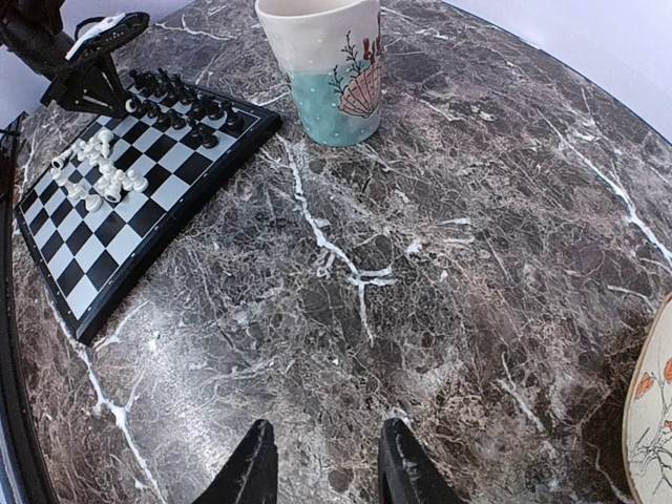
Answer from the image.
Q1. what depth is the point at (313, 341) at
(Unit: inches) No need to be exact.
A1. 10 inches

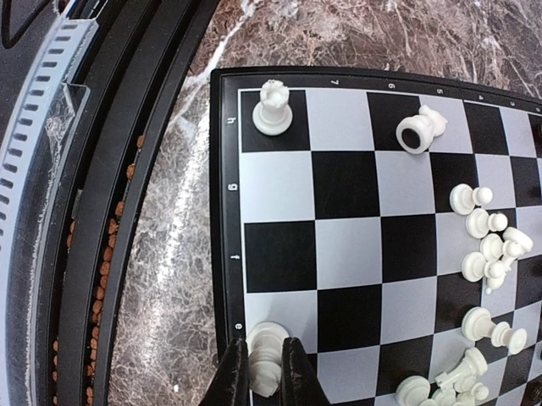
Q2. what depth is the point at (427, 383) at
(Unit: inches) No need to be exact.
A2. 5 inches

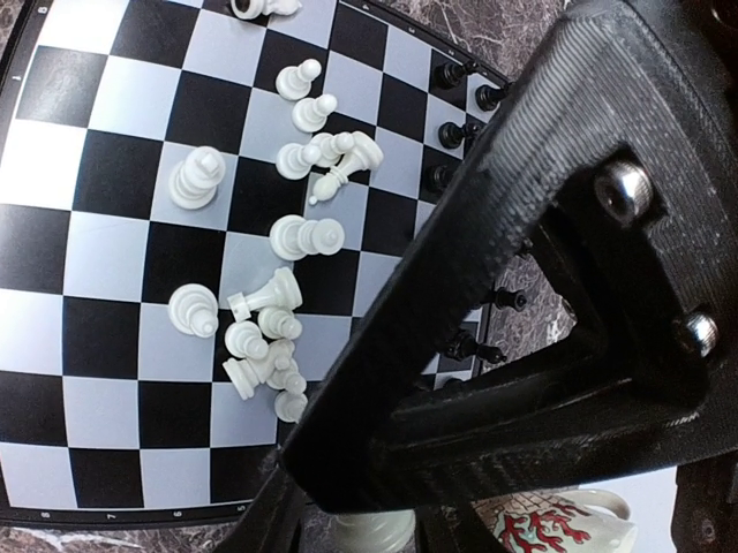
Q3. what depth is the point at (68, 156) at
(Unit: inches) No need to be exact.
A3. 5 inches

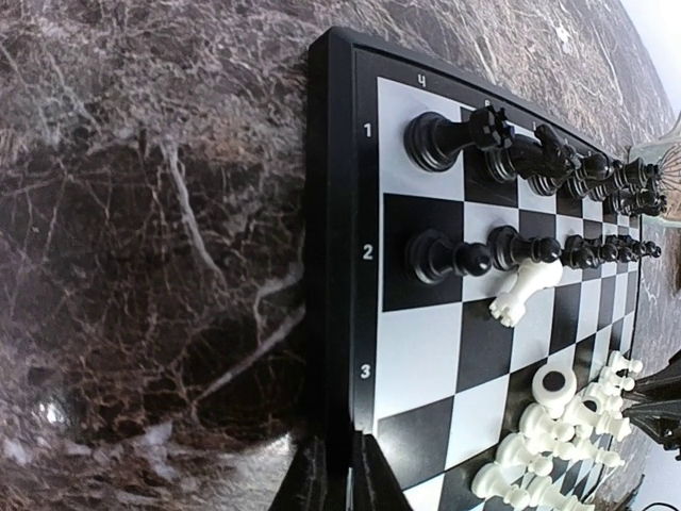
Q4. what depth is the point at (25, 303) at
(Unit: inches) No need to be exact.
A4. 3 inches

